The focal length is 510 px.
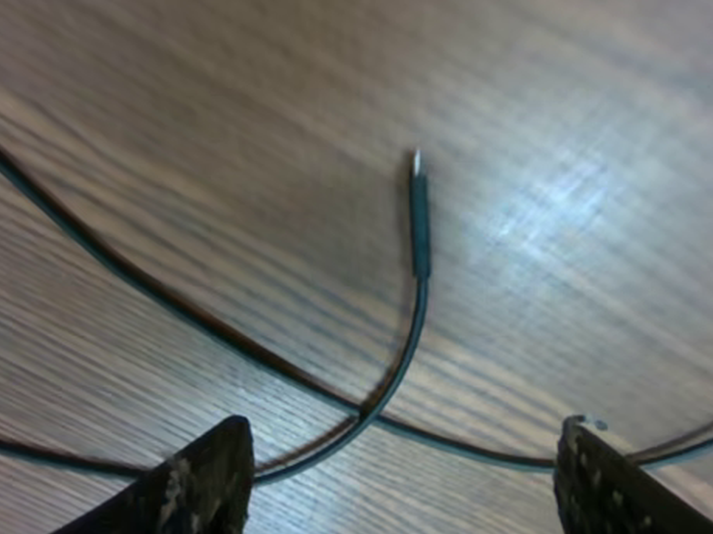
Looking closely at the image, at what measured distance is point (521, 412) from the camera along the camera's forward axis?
189 millimetres

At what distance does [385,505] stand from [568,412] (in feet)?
0.27

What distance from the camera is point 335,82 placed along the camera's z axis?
165 mm

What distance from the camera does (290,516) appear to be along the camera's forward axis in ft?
0.68

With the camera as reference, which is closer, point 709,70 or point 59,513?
point 709,70

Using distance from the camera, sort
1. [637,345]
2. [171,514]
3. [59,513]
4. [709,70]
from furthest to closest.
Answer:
[59,513]
[637,345]
[709,70]
[171,514]

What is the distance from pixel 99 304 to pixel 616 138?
18.9cm

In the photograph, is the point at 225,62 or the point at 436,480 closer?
the point at 225,62

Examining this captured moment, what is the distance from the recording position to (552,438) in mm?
191

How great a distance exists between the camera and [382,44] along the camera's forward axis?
0.528 ft

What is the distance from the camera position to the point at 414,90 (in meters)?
0.16

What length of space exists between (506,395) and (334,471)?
0.07 m

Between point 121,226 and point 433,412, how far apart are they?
130 millimetres

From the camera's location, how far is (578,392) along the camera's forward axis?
185 mm

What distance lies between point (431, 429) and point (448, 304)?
51mm

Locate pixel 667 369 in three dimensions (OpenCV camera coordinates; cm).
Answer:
(11.9, 3.9, 18.1)

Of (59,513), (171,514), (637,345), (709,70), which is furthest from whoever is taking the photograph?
(59,513)

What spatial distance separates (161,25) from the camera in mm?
165

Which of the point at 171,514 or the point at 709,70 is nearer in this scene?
the point at 171,514

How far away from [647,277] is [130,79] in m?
0.19

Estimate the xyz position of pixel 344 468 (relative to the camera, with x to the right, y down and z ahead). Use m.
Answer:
(-0.004, 0.079, 0.199)

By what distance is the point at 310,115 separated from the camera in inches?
6.61

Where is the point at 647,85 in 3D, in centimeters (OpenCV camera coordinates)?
(9.7, -6.1, 15.8)
